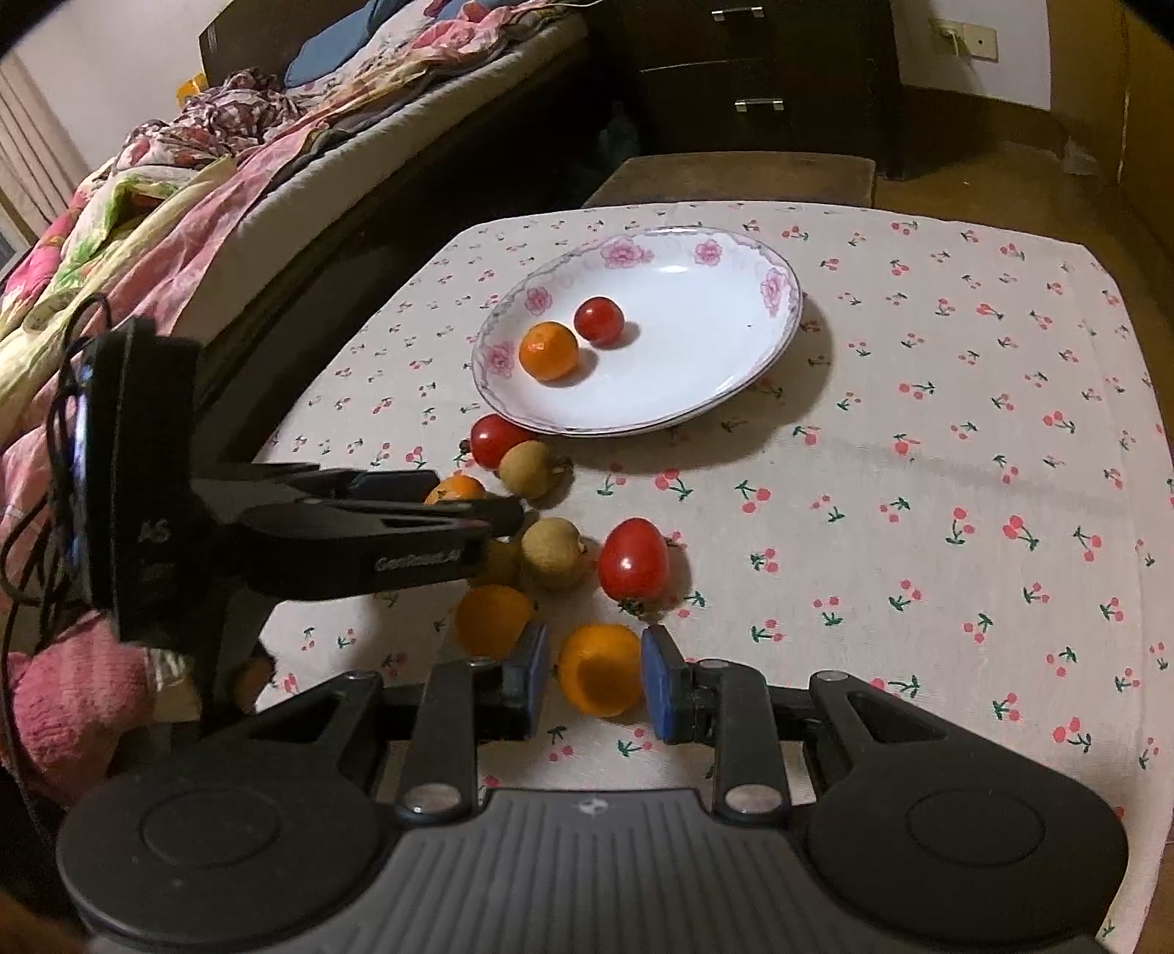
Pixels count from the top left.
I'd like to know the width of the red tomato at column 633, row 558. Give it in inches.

1.1 in

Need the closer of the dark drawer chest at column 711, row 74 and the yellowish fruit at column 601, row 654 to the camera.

the yellowish fruit

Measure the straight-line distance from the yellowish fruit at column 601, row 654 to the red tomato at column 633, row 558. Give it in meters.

0.042 m

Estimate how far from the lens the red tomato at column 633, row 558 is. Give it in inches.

8.3 in

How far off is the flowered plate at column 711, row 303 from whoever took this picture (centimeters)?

30.7 cm

